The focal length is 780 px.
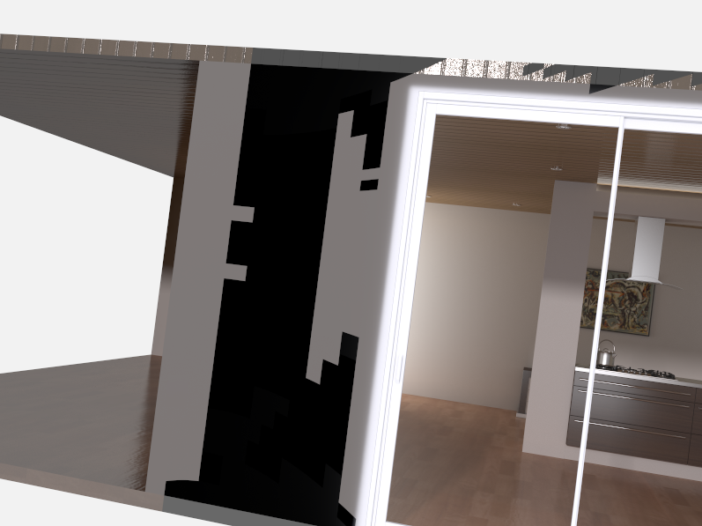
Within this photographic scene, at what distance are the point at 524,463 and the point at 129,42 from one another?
4.87m

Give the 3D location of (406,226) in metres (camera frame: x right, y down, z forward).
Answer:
(0.32, -0.21, 4.54)

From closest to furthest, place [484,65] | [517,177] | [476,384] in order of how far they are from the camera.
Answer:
1. [484,65]
2. [517,177]
3. [476,384]

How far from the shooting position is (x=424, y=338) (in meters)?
10.9

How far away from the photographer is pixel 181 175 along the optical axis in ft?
37.7

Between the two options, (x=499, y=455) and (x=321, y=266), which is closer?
(x=321, y=266)

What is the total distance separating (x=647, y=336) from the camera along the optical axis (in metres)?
10.2

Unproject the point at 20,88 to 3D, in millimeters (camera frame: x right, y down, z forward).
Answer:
(-2730, -1441, 6495)

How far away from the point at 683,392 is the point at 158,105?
212 inches

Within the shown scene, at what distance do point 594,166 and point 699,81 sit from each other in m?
2.53

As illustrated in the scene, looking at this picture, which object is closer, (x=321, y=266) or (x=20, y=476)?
(x=321, y=266)

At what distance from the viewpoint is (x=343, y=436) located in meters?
4.56

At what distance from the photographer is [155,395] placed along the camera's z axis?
327 inches

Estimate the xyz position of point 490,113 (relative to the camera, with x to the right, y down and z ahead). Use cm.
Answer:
(80, -86, 449)

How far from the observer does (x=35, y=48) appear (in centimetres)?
517

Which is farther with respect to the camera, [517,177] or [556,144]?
[517,177]

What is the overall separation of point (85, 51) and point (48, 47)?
0.28 meters

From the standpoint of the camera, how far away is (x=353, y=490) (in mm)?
4526

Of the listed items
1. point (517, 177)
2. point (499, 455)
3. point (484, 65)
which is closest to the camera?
point (484, 65)

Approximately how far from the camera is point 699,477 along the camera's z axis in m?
7.28

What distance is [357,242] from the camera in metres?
4.60

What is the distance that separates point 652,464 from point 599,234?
3834mm

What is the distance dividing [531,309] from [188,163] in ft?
22.2
